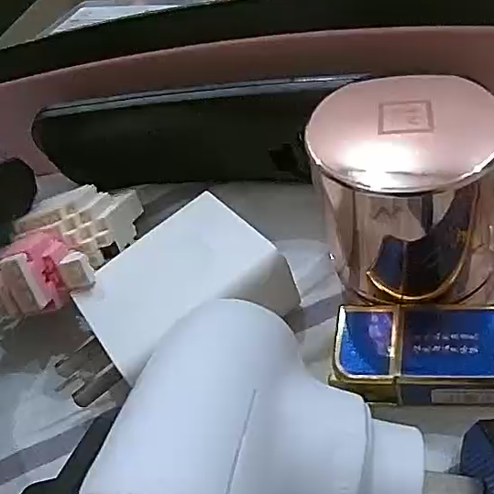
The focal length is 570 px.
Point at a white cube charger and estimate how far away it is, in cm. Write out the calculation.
Pixel: (184, 279)
Edge pixels: (107, 351), (266, 238)
Apparent size = √((266 - 107)² + (351 - 238)²) = 195 px
True size ≈ 4.8 cm
Depth = focal length × true size / apparent size = 570 × 4.8 / 195 = 14.0 cm
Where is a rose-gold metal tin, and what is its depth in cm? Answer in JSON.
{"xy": [404, 190], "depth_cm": 10.6}
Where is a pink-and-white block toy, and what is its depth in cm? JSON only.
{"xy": [47, 252], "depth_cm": 14.4}
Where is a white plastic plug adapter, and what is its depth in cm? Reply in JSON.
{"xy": [251, 465], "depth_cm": 8.2}
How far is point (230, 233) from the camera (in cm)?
14.5
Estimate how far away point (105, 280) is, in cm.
14.5
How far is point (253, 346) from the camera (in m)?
0.093
